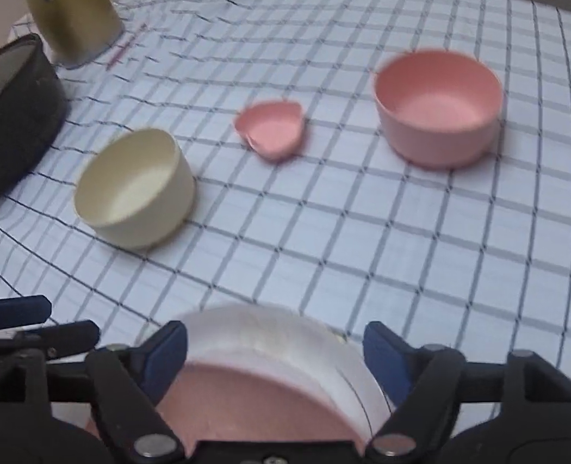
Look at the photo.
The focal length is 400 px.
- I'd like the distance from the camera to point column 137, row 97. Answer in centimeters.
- about 49.8 centimeters
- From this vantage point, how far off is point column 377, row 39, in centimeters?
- about 45.3 centimeters
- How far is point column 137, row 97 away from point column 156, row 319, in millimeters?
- about 323 millimeters
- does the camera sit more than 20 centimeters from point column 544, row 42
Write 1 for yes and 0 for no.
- 1
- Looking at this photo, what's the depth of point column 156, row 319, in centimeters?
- about 32.0 centimeters
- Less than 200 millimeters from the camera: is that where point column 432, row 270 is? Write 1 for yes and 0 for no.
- 0
